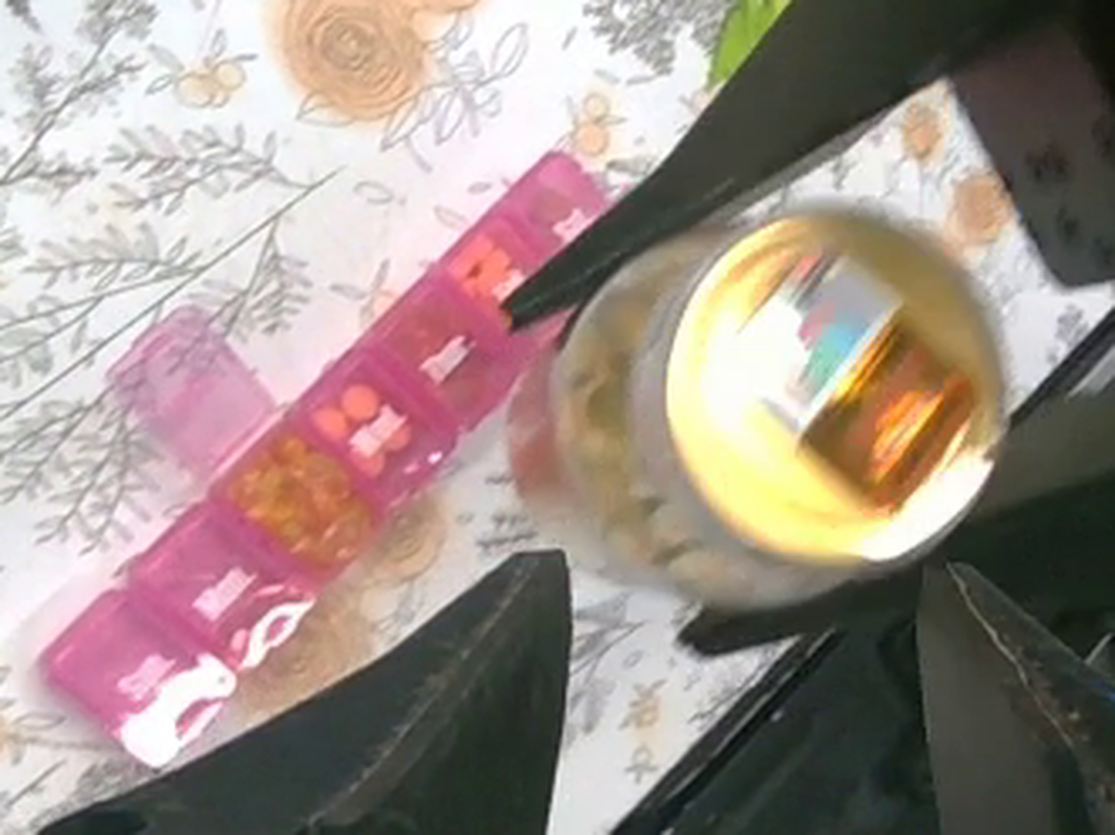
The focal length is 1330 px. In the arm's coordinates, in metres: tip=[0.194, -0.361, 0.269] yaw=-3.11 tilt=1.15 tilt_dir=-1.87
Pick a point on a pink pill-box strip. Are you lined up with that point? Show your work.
Pink pill-box strip: pixel (217, 594)
Where the gripper would land if lowered straight down: (742, 589)
Gap right in the picture: about -0.006 m
Gap up in the picture: about 0.006 m
Picture right, in the arm's axes = (cos(yaw), sin(yaw)) = (cos(-3.11), sin(-3.11)) = (-1.000, -0.032)
Picture up, in the arm's axes = (-sin(yaw), cos(yaw)) = (0.032, -1.000)
Move = gap right * picture right + gap up * picture up = -0.006 * (-1.000, -0.032) + 0.006 * (0.032, -1.000) = (0.006, -0.006) m
Target = tip + move = (0.194, -0.361) + (0.006, -0.006) = (0.200, -0.367) m
Length of the move = sqrt(0.006^2 + (-0.006)^2) = 0.008 m
Lined up (within 0.02 m)? 0.008 < 0.02, so yes
